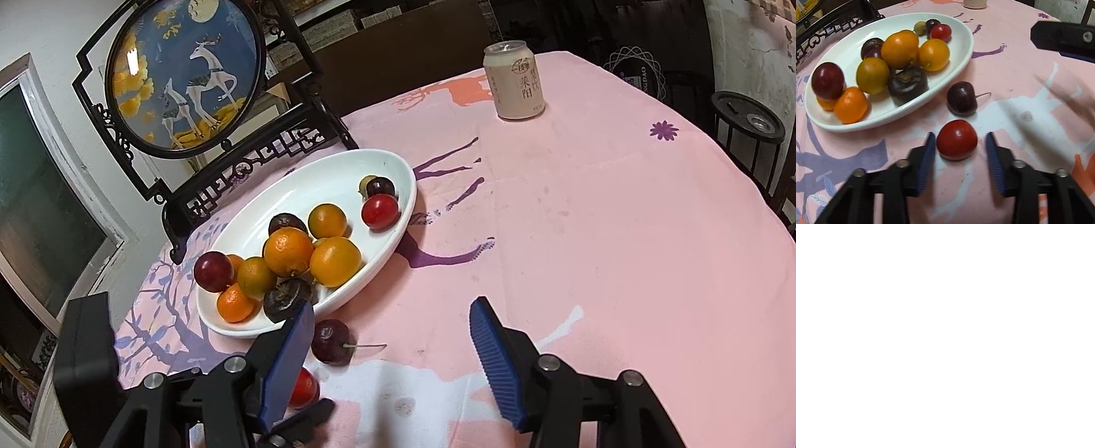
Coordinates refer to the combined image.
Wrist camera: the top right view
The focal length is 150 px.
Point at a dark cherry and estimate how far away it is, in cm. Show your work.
Position in the image: (961, 98)
Opposite edges: (947, 99), (976, 99)
Span in the image = 976 − 947 = 29 px
Real span ≈ 2.6 cm
Distance = focal length × real span / span in the image = 150 × 2.6 / 29 = 13.4 cm
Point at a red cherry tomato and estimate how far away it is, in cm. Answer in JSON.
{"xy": [956, 143], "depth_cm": 10.1}
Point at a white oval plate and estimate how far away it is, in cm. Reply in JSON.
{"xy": [960, 26], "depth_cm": 20.5}
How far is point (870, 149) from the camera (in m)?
0.117
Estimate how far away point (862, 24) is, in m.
0.323
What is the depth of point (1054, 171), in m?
0.100
